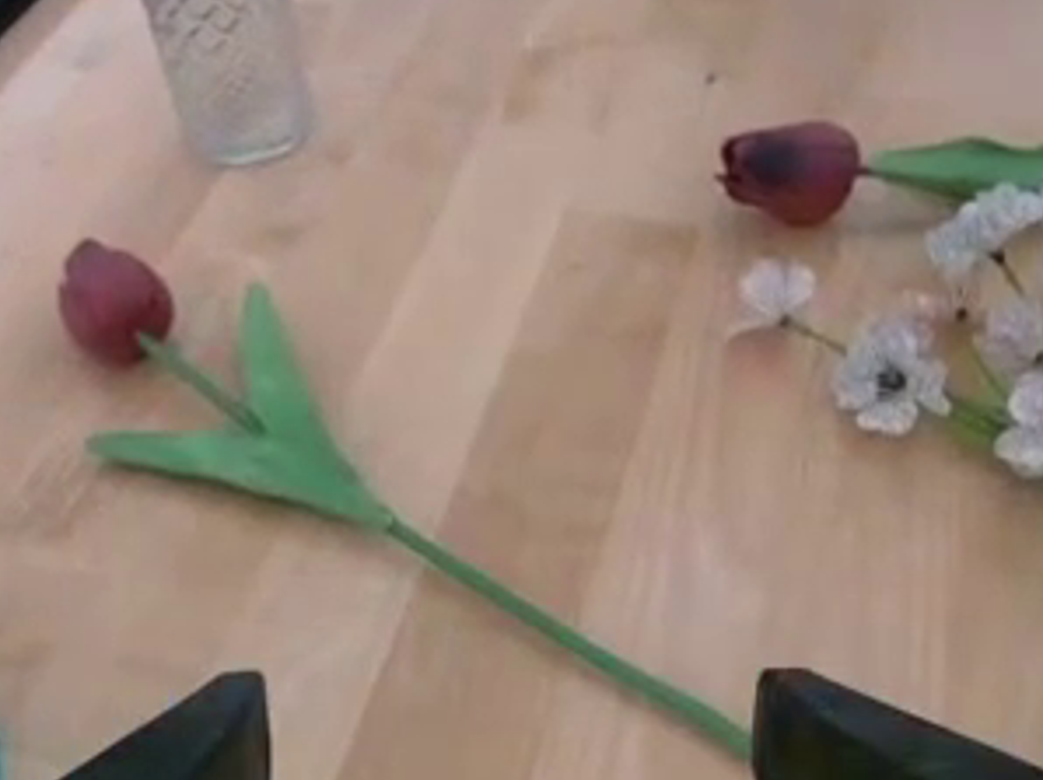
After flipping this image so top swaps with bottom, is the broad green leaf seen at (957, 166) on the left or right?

right

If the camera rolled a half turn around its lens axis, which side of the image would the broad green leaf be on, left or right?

left

